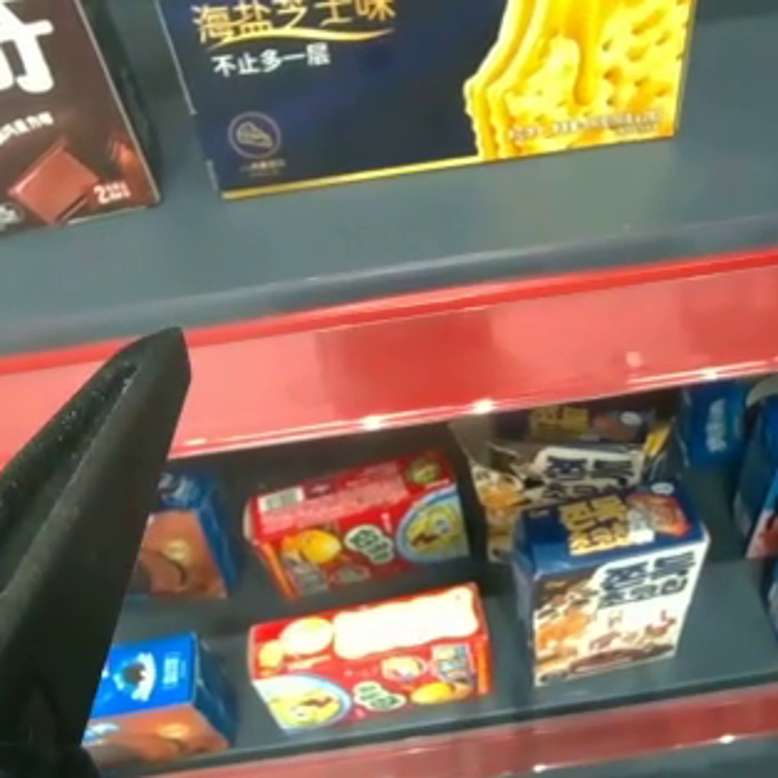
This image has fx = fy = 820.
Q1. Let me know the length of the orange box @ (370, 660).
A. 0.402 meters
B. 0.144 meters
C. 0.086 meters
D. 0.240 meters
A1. B

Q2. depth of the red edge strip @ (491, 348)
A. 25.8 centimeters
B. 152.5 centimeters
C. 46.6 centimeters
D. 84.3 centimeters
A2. A

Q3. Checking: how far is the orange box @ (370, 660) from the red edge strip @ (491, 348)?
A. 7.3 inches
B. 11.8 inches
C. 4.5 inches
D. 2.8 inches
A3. B

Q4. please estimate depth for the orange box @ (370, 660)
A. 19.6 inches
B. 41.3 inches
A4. A

